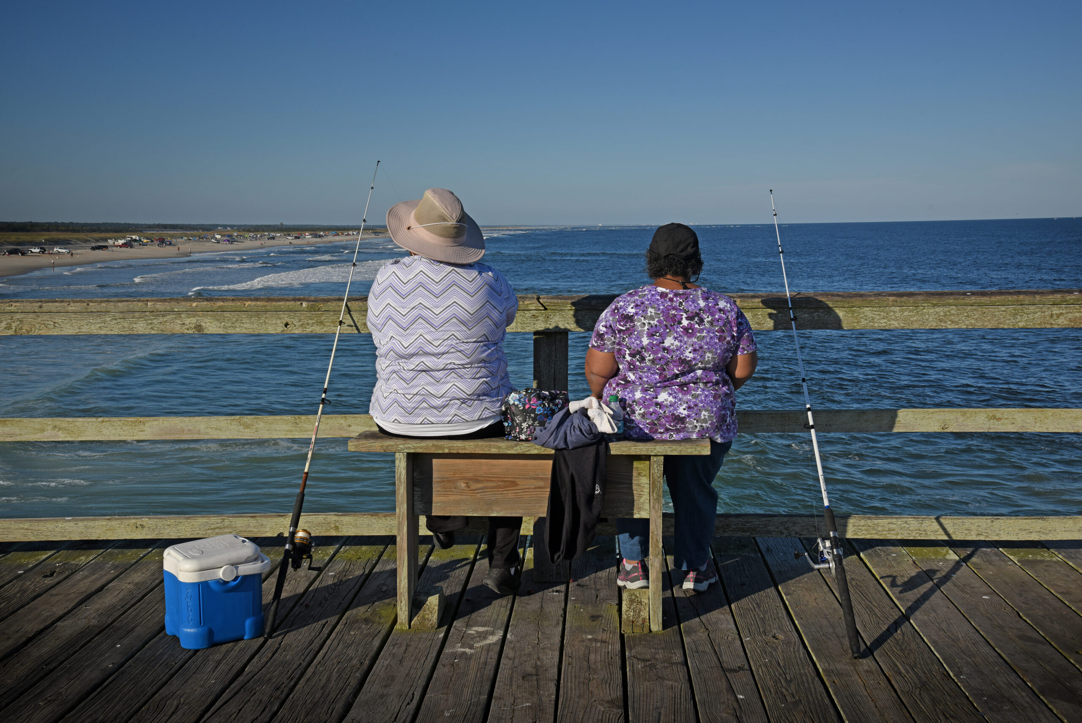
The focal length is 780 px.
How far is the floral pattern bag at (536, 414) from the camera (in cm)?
259.6
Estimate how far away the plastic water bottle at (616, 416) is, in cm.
255.7
